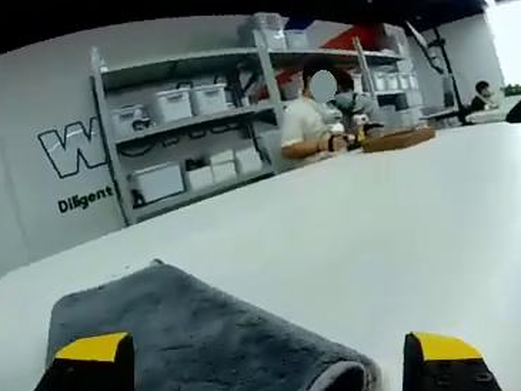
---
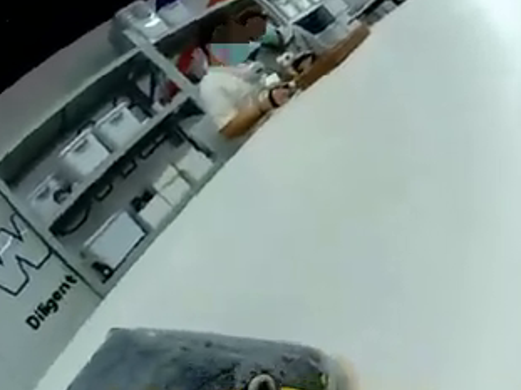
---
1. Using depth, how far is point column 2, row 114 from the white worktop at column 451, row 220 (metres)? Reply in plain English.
About 3.30 metres.
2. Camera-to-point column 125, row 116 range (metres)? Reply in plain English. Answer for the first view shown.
Depth: 2.13 metres.
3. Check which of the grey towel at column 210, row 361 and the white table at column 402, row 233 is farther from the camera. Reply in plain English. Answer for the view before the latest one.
The white table is further away.
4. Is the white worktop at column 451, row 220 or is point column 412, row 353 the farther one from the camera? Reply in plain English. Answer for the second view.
The white worktop at column 451, row 220 is the more distant one.
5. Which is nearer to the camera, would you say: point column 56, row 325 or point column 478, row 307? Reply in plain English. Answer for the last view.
Should be point column 478, row 307.
